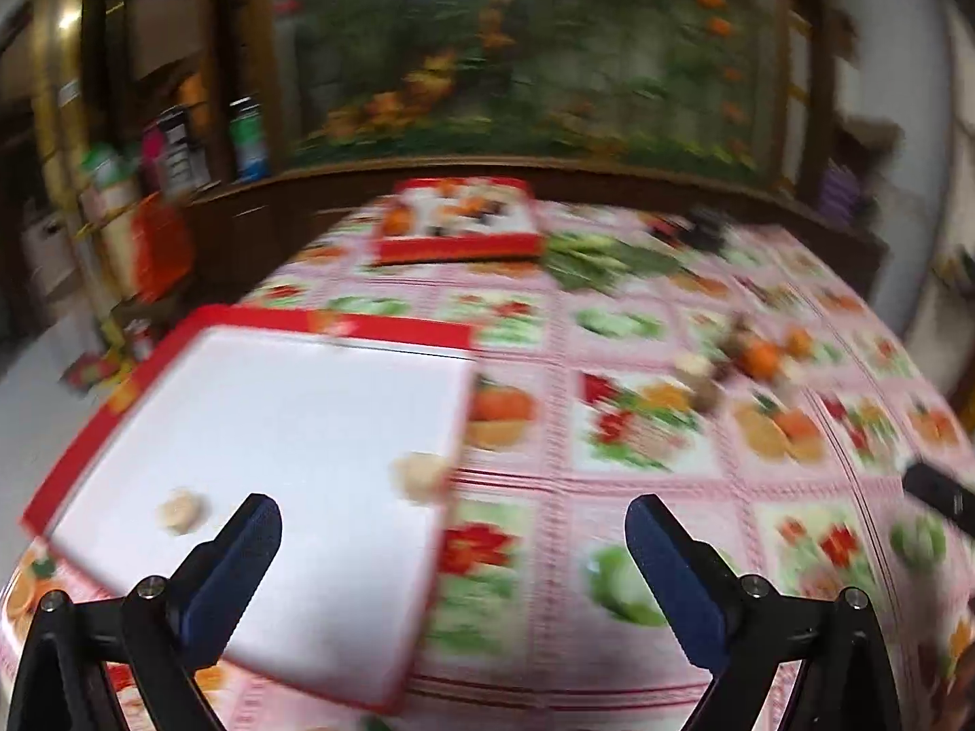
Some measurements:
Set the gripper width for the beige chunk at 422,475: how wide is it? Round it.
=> About 3 cm across.
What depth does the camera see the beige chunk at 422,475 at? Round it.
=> The camera is 21 cm from the beige chunk at 422,475.
